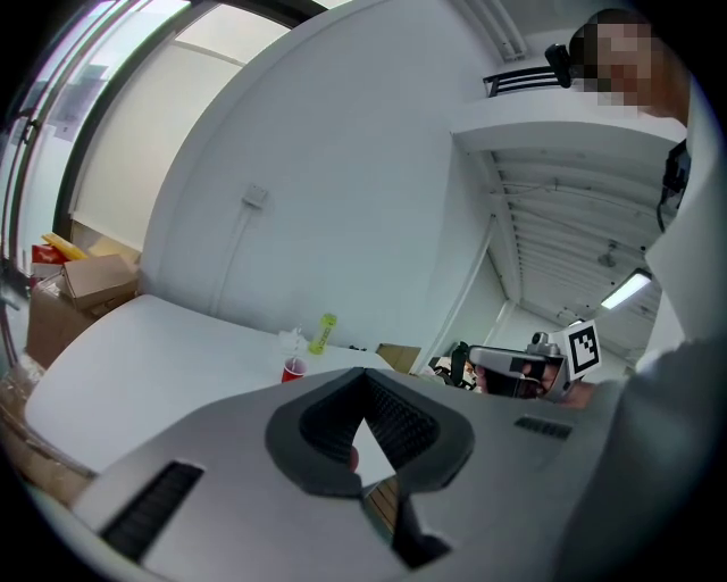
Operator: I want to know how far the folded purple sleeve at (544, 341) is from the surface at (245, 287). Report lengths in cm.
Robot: Not visible
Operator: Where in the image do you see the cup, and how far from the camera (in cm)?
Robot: (293, 370), 44.3 cm
